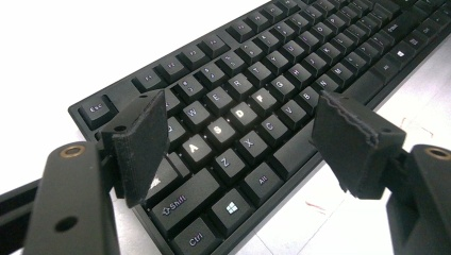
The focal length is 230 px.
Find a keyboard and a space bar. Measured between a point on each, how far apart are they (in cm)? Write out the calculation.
Keyboard: at (243, 80), depth ≈ 16.1 cm
Space bar: at (296, 151), depth ≈ 14.2 cm
Gap across the image ≈ 5.7 cm
Depth gap = 16.1 - 14.2 = 1.9 cm
Straight-line distance = √(gap across the image² + depth gap²) = √(5.7² + 1.9²) = 6.0 cm
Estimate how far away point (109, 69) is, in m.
0.18
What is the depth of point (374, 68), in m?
0.18
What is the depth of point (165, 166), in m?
0.13
